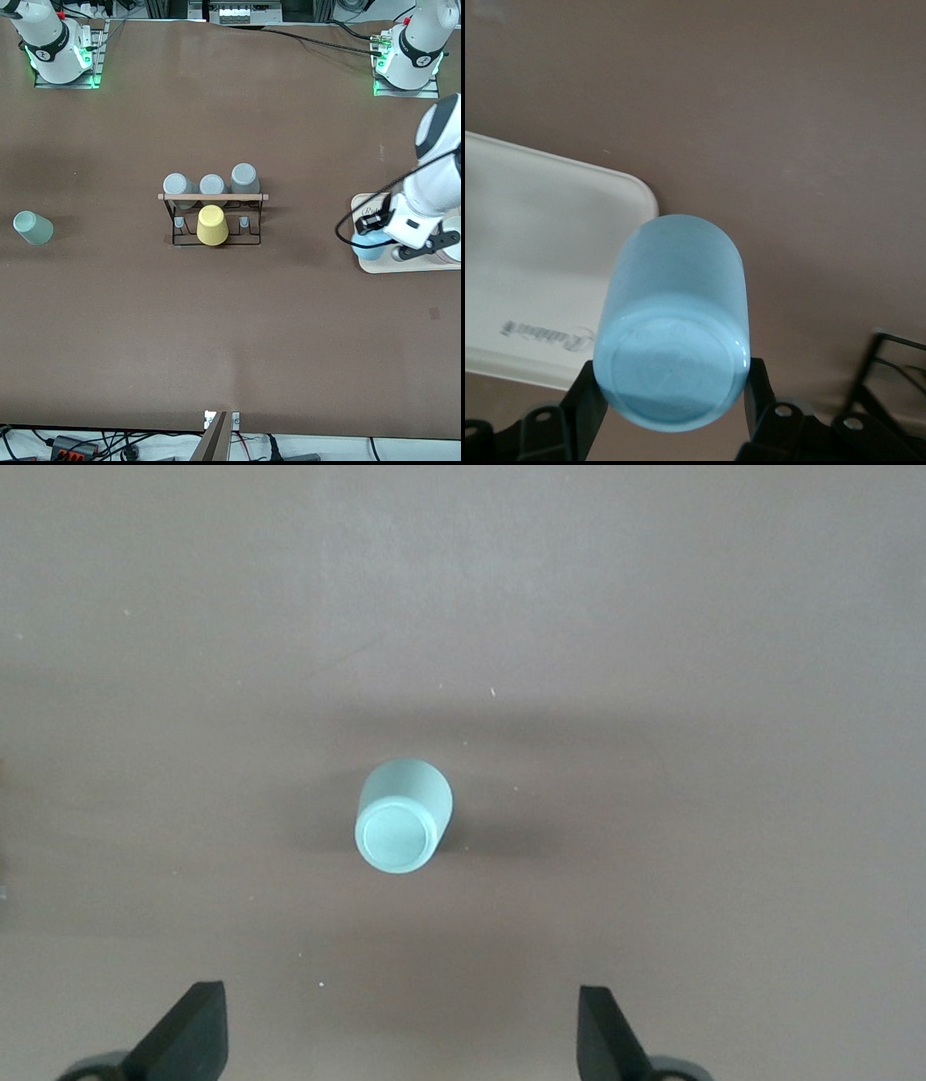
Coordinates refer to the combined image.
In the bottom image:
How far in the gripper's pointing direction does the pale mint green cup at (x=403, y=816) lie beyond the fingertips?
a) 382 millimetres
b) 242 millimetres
b
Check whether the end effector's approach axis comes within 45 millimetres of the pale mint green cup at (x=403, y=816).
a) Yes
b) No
a
